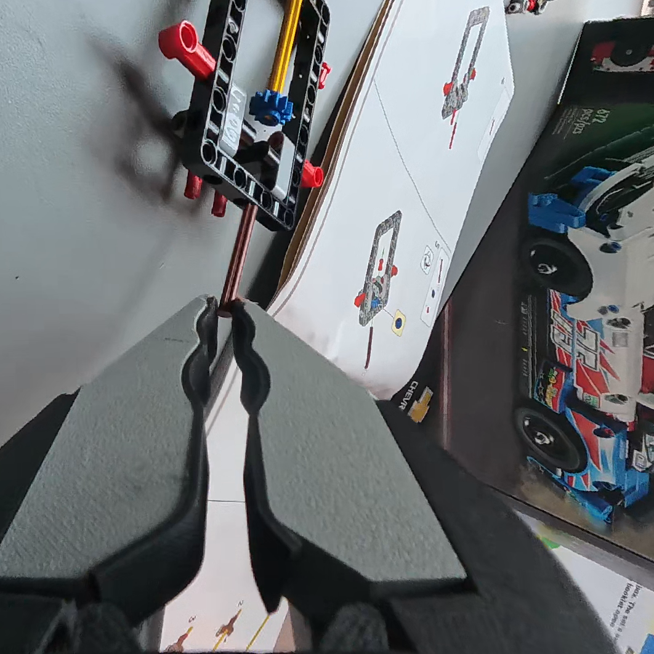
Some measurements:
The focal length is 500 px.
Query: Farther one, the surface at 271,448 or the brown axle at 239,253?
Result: brown axle at 239,253
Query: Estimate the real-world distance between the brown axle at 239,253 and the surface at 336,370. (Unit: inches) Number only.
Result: 2.6
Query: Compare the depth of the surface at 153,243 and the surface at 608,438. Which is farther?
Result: surface at 608,438
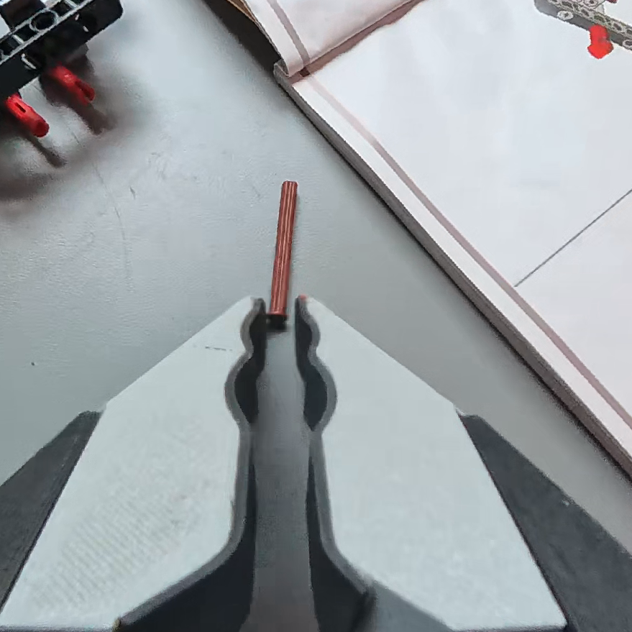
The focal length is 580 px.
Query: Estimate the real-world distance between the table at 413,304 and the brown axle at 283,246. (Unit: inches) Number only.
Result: 1.5
